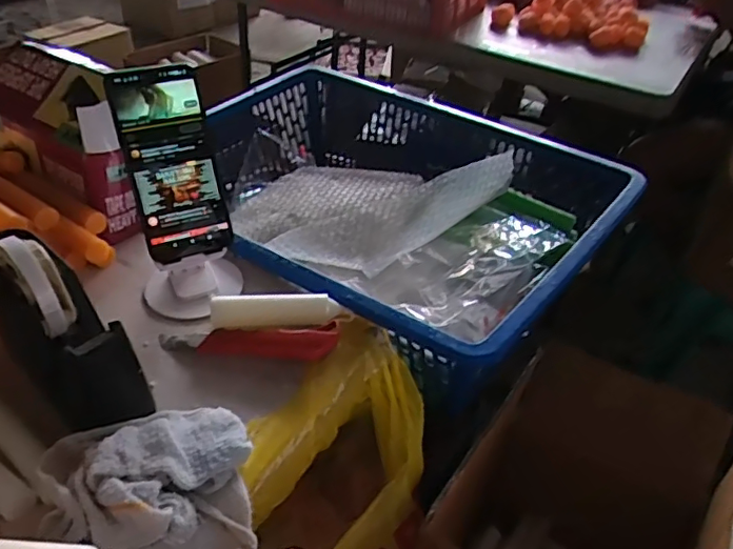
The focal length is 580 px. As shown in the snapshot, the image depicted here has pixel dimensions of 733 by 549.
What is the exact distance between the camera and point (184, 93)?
0.504m

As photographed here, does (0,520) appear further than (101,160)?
No

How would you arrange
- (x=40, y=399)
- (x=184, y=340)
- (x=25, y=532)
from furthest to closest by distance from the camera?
(x=184, y=340) > (x=40, y=399) > (x=25, y=532)

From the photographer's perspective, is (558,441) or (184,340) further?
(558,441)

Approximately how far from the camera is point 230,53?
7.732ft

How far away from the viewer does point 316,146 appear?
3.356ft

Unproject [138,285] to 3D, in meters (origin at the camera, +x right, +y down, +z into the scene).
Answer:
(-0.232, 0.011, 0.596)

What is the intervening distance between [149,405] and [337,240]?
0.305 metres

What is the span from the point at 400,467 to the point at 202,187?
31.3 centimetres

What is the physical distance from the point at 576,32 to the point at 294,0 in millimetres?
658

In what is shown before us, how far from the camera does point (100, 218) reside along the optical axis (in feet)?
1.967

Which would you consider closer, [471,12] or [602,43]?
[602,43]

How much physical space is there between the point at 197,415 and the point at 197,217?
0.180 m

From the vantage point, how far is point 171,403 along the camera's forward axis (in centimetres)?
49.7

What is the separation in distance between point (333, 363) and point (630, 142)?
1392 mm

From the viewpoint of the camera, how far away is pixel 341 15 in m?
1.369

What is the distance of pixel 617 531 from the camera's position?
34.83 inches

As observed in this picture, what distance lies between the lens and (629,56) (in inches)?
51.21

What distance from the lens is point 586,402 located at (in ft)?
2.845

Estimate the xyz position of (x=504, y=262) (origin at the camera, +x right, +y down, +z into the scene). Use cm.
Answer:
(16.4, -1.4, 69.1)

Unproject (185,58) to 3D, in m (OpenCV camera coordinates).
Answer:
(-0.723, -0.866, 2.339)

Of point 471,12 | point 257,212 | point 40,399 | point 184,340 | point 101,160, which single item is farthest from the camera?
point 471,12

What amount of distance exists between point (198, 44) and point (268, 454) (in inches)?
92.16
